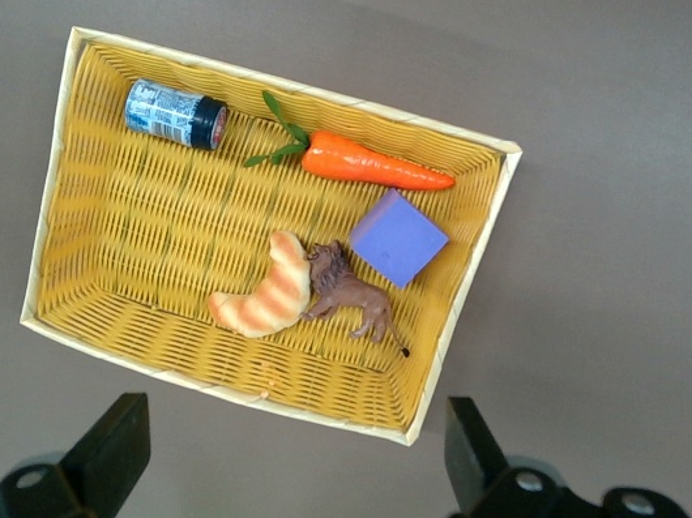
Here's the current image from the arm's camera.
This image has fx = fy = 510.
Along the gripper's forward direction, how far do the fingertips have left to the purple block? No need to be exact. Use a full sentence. The remaining forward travel before the fingers are even with the purple block is 28 centimetres.
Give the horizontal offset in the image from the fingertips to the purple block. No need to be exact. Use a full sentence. The off-center distance of the purple block from the gripper centerline is 6 centimetres right.
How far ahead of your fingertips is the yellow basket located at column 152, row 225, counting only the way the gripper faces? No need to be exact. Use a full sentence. The along-axis distance from the fingertips to the yellow basket works out to 35 centimetres.
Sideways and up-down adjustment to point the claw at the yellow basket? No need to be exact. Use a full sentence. The in-plane displacement between the gripper axis and the yellow basket amounts to 17 centimetres left and 2 centimetres up.
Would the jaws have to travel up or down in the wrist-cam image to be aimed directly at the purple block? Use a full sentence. Aiming the end effector at the purple block requires, in the camera image, a move up.
